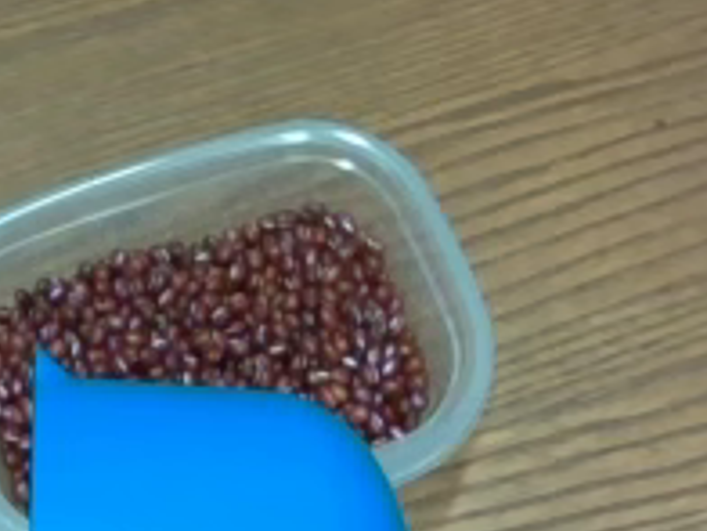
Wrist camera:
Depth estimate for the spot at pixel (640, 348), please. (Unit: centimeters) Approximately 43.0 cm
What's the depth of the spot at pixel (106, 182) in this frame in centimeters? Approximately 35.3 cm
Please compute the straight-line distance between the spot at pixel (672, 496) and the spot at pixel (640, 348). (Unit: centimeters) Approximately 5.2 cm
